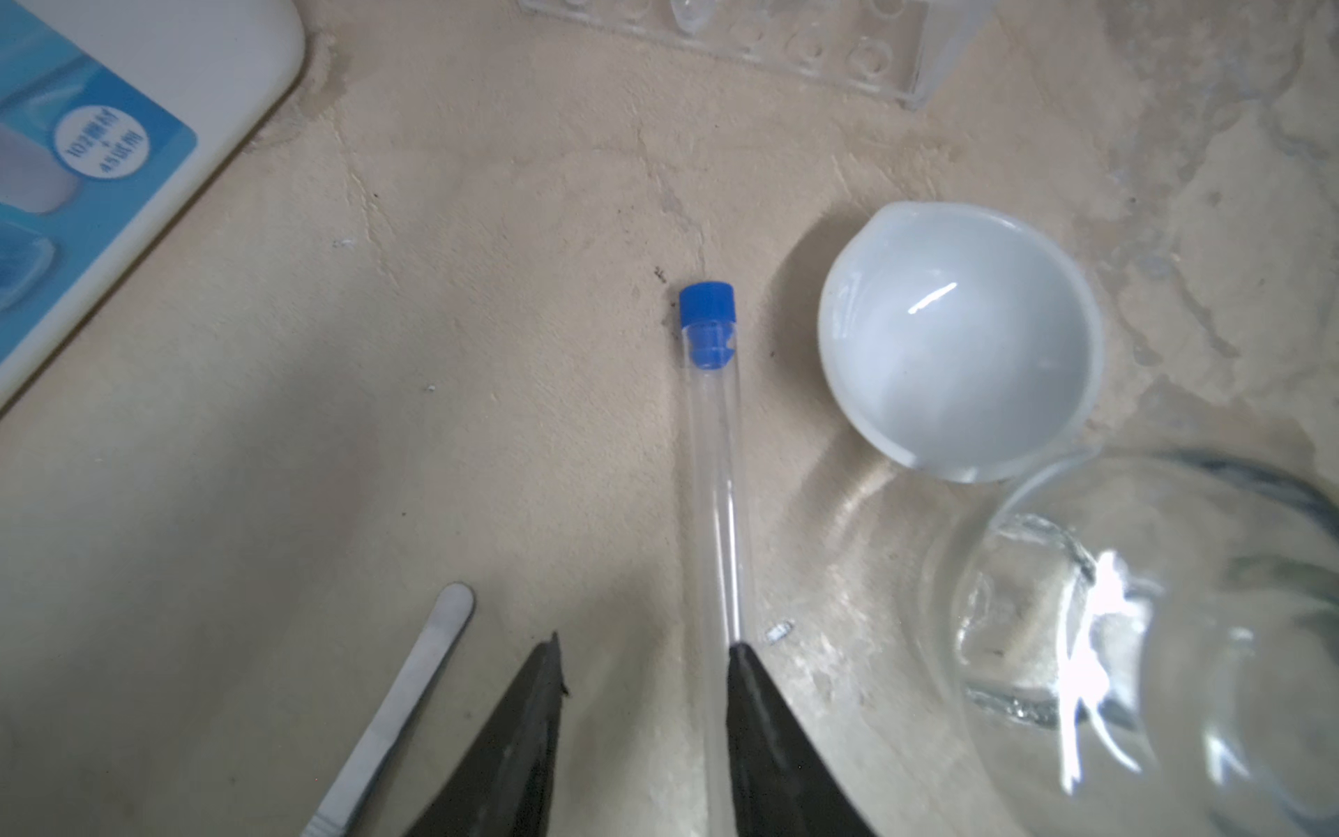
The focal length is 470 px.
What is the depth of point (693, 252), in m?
0.142
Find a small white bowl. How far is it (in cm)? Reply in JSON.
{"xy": [956, 341], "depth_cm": 12.5}
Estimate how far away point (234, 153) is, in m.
0.153
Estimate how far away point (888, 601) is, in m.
0.126
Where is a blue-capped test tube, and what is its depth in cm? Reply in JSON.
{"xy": [713, 471], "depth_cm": 13.3}
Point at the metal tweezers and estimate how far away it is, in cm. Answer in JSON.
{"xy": [406, 695], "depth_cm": 12.8}
